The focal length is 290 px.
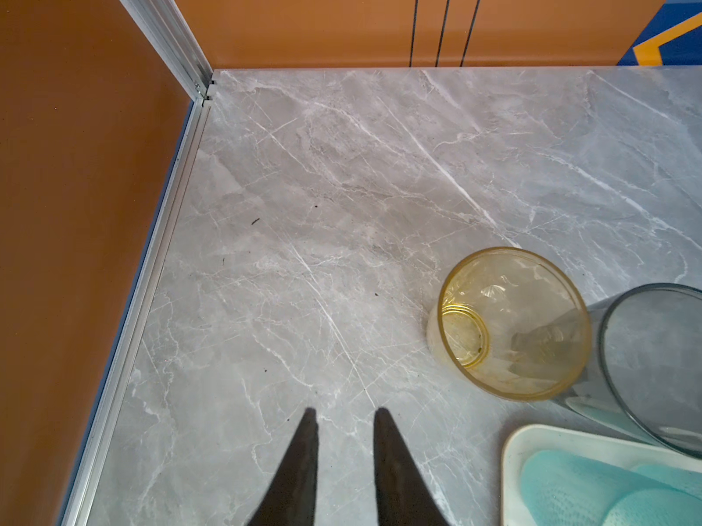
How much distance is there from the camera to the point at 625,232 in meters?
0.319

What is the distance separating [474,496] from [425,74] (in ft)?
1.509

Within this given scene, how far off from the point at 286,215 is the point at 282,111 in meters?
0.154

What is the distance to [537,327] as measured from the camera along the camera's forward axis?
20.9 centimetres

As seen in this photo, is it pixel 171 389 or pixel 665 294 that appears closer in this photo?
pixel 665 294

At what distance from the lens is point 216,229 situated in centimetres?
37.0

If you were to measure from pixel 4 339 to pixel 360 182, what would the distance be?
0.385 metres

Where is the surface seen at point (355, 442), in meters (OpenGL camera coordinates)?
(0.003, -0.162, -0.289)

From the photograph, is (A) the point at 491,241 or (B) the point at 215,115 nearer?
(A) the point at 491,241

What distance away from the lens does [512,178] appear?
13.78 inches

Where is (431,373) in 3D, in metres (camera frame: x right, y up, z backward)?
(0.080, -0.103, -0.299)

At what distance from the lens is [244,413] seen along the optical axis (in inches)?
12.04

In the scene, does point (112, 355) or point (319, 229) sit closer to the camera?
point (319, 229)

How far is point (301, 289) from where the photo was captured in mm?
337

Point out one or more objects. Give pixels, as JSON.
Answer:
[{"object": "tall yellow glass", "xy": [515, 323]}]

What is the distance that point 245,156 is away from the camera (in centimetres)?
39.8

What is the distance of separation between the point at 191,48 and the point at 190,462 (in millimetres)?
518

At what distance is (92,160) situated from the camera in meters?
0.337
